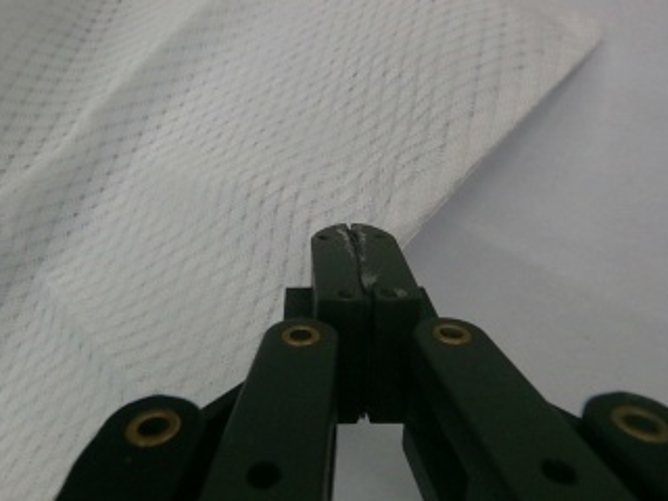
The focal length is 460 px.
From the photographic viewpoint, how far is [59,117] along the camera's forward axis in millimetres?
202

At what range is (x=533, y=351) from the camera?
0.417 feet

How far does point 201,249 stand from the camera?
161 millimetres

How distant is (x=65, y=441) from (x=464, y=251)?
129 millimetres

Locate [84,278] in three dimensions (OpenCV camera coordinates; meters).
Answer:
(-0.092, 0.010, 0.164)

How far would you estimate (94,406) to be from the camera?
13.0 cm

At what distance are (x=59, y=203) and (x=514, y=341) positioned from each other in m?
0.17

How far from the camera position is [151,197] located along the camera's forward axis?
0.17 m

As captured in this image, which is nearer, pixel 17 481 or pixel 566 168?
pixel 17 481

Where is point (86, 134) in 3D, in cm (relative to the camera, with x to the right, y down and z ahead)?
(-10.4, -4.9, 18.7)

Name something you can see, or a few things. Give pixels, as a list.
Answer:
- mesh [142,209]

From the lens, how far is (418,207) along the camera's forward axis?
0.475ft

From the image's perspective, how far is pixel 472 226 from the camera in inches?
5.75

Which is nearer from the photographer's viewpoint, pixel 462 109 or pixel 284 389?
pixel 284 389

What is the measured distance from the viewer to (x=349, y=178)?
0.513 feet

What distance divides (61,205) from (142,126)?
0.151ft

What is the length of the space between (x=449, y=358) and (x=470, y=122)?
0.374ft

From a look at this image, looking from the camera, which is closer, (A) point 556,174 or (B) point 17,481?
(B) point 17,481
